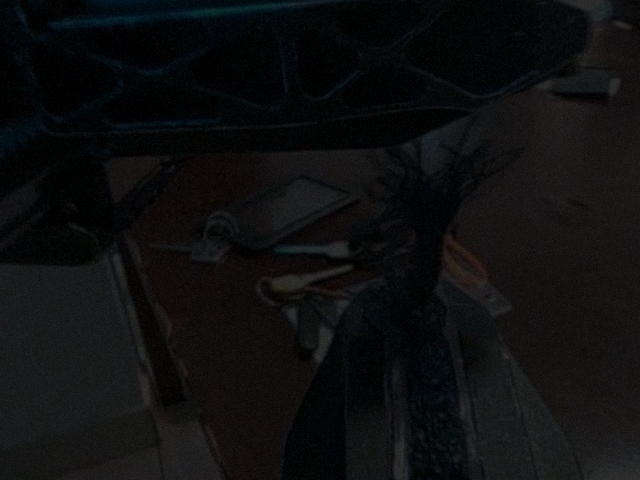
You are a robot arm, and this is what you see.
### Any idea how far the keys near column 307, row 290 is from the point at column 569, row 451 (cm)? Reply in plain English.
Roughly 30 cm in a straight line.

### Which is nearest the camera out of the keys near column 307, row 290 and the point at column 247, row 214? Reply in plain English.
It looks like the keys near column 307, row 290 is nearer.

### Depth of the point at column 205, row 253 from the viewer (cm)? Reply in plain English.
Looks like 42 cm.

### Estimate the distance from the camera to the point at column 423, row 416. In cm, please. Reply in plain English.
Roughly 7 cm.

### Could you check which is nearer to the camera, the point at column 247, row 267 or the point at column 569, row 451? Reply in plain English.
Looks like the point at column 569, row 451.

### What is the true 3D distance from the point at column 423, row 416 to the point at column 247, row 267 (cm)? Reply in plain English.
About 34 cm.

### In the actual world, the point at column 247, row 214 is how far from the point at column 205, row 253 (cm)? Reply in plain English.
Straight line: 5 cm.

